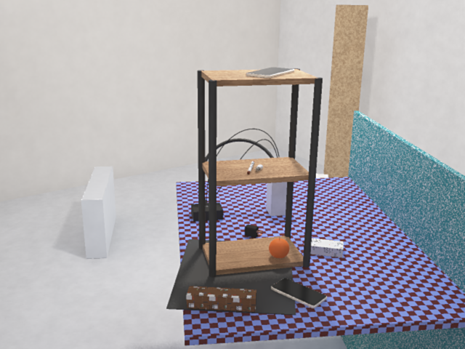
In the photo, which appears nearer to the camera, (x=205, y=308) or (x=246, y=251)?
(x=205, y=308)

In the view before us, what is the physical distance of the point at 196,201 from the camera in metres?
2.10

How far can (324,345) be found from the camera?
98.92 inches

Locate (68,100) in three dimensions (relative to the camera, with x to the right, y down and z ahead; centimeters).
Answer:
(-134.2, -60.4, 427.2)

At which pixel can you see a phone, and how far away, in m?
(299, 293), 1.440 m

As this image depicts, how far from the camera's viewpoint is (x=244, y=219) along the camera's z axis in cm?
193.1

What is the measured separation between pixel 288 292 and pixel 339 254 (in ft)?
0.97

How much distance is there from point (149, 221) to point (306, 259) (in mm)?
2419

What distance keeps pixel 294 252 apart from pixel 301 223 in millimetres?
271

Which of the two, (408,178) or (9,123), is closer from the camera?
(408,178)

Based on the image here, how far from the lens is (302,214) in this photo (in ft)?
6.50

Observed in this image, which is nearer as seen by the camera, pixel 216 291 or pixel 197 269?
pixel 216 291

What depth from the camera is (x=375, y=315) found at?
136.3cm

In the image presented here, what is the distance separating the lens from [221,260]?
5.232 ft

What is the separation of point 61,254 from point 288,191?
2130 millimetres

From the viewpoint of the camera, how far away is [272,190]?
6.332ft

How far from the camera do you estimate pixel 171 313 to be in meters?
2.75

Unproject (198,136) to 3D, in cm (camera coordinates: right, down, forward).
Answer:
(-10.2, -11.5, 157.9)
